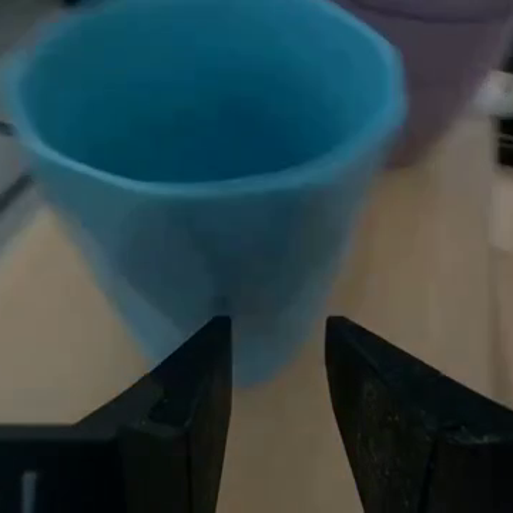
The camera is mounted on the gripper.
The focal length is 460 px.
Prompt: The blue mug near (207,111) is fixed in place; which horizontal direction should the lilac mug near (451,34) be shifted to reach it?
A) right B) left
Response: B) left

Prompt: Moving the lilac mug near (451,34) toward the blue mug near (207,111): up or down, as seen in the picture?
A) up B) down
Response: B) down

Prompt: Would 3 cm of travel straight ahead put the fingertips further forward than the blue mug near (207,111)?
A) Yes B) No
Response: B) No

